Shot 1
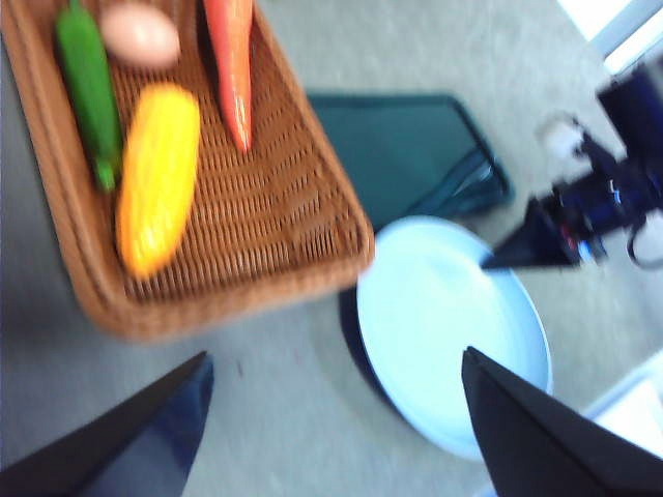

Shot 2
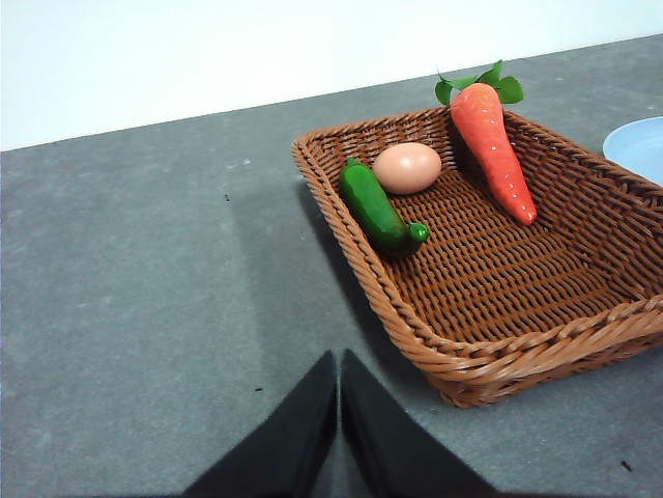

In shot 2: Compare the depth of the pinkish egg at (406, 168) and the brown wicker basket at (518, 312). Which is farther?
the pinkish egg
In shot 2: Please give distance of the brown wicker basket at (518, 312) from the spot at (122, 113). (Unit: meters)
0.612 m
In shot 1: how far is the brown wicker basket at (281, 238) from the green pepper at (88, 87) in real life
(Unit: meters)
0.173 m
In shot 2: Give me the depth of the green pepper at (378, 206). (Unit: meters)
0.350 m
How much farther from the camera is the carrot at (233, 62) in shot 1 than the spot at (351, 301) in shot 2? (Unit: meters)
0.064 m
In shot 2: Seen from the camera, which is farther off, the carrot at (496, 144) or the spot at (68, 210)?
the spot at (68, 210)
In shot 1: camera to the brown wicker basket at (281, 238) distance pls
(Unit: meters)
0.381 m
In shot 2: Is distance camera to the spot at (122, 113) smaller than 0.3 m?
no
